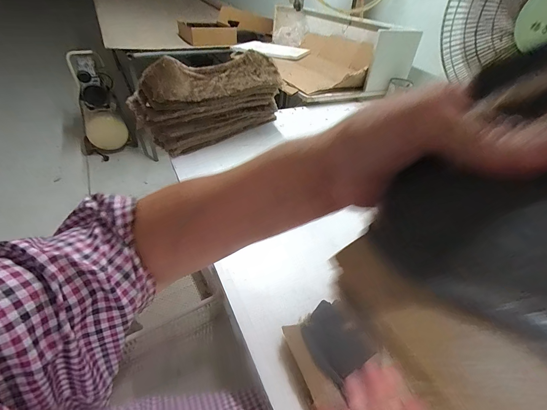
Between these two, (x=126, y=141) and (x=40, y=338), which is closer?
(x=40, y=338)

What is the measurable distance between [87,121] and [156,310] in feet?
4.556

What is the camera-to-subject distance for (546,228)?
97mm

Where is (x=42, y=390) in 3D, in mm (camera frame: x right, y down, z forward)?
(-157, 126, 186)

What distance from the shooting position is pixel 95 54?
1.726 m

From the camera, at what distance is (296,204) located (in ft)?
0.634

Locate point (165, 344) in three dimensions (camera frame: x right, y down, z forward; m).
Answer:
(-0.418, 0.540, 1.059)

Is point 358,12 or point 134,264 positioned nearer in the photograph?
point 134,264

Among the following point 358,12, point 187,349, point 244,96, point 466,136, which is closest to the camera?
point 466,136

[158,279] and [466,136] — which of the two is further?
[158,279]

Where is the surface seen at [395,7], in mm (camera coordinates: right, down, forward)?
(533, -865, 1198)

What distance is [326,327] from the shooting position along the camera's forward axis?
0.371 meters

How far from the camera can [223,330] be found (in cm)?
111.5

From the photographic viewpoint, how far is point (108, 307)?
22.1 centimetres

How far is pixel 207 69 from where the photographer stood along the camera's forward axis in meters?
0.714

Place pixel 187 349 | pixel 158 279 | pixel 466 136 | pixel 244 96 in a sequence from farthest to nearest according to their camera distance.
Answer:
1. pixel 187 349
2. pixel 244 96
3. pixel 158 279
4. pixel 466 136

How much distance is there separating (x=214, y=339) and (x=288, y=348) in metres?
0.844

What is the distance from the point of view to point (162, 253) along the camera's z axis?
245 millimetres

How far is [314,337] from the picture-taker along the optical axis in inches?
14.58

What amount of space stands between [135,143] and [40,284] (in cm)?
195.0

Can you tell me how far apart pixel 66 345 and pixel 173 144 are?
0.556m

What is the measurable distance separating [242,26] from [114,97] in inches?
36.26

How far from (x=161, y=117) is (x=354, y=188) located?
0.584m
